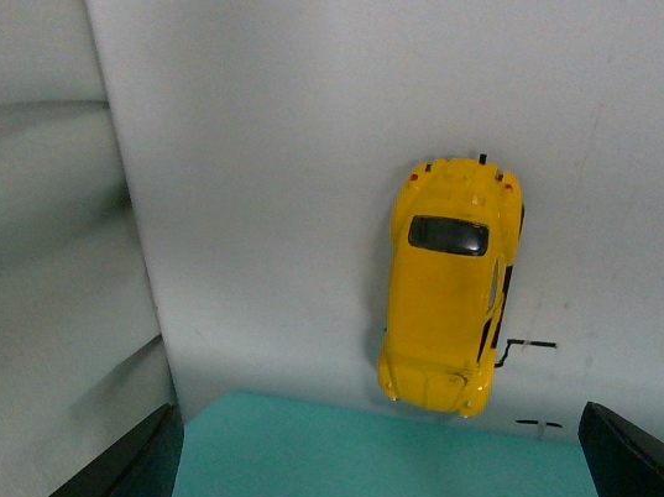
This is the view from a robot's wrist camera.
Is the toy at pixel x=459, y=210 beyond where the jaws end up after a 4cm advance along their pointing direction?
Yes
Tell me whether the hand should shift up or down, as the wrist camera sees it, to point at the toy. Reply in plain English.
For the fingers to point right at the toy, the wrist-cam view says move up.
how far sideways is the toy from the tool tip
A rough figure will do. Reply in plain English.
With respect to the gripper tips, the lateral displacement of the toy is 4cm right.
